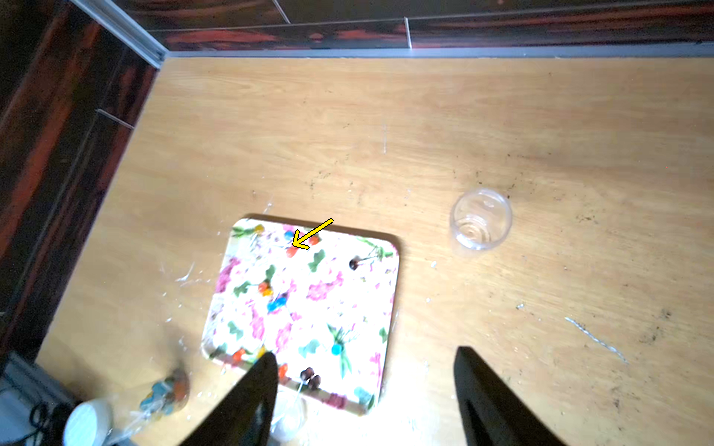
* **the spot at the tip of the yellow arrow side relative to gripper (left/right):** Left
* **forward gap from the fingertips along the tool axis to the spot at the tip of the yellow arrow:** 27.5 cm
